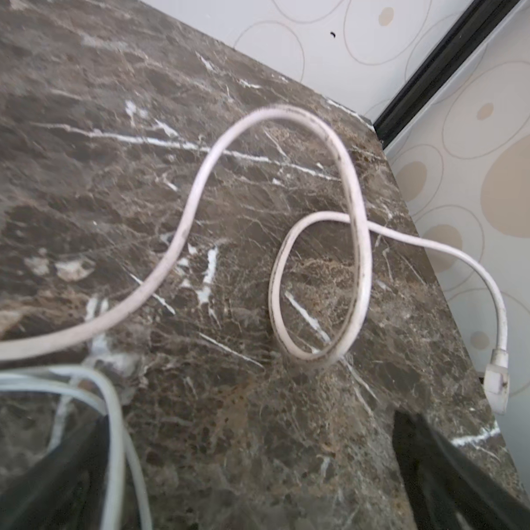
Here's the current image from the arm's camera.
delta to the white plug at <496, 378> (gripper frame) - right by 200 millimeters, down by 100 millimeters, forward by 118 millimeters
